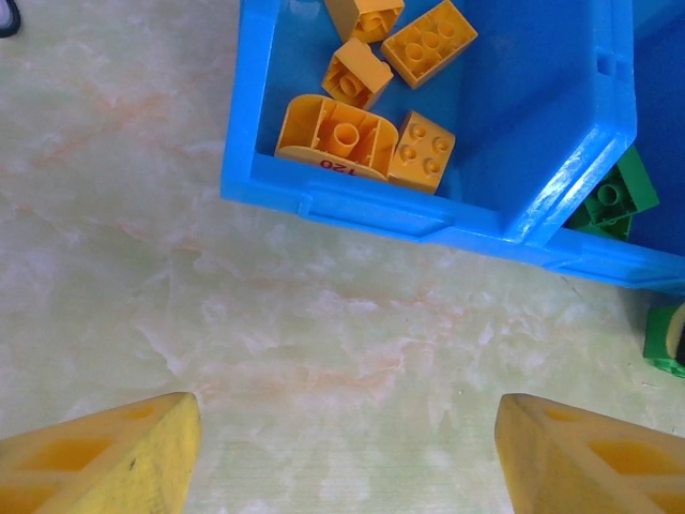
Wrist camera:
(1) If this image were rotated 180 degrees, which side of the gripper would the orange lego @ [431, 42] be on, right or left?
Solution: Left.
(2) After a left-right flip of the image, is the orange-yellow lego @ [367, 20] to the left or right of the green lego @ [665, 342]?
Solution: Right.
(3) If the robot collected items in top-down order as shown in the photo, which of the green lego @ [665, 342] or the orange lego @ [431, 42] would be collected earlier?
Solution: The orange lego.
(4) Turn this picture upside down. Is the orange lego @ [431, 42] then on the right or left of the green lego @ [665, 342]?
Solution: Right.
